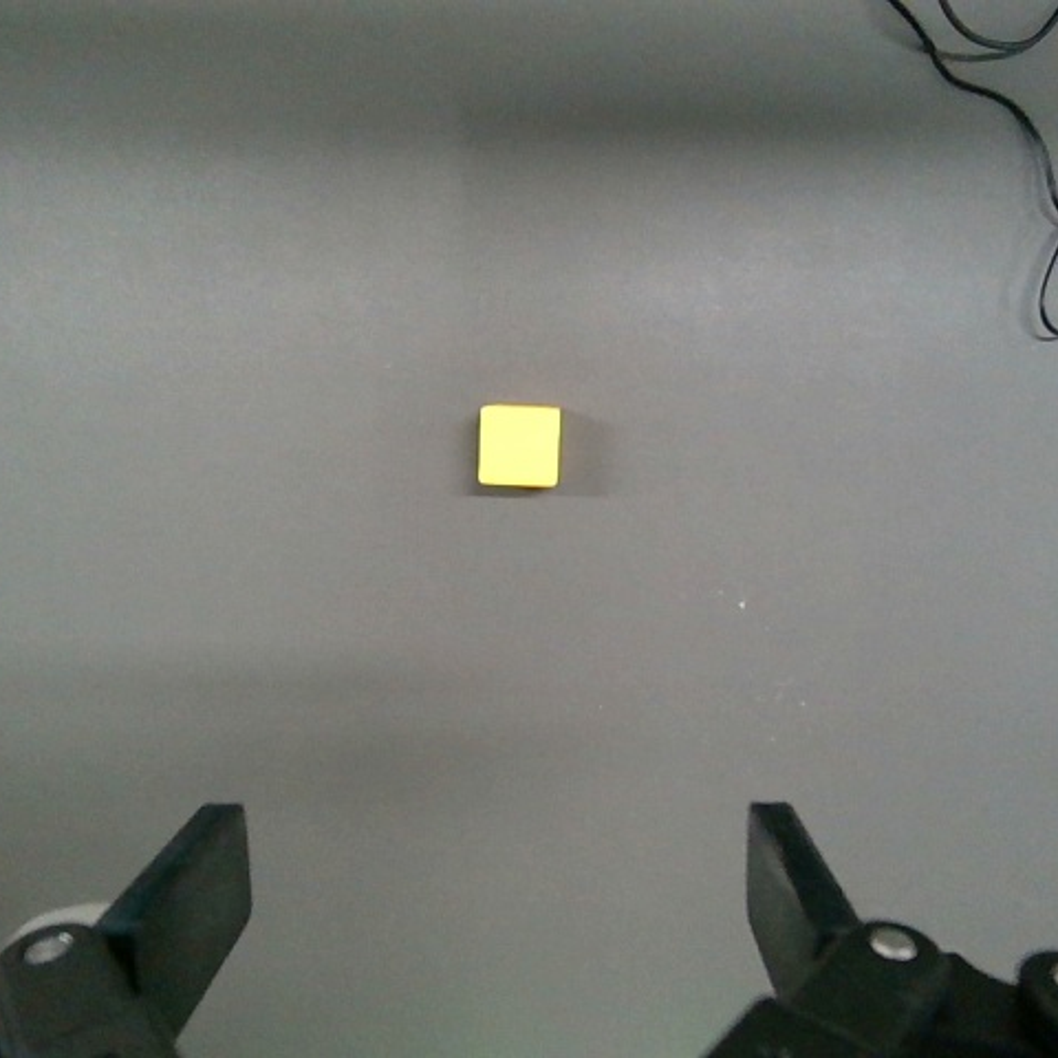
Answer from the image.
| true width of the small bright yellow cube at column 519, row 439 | 5.1 centimetres |
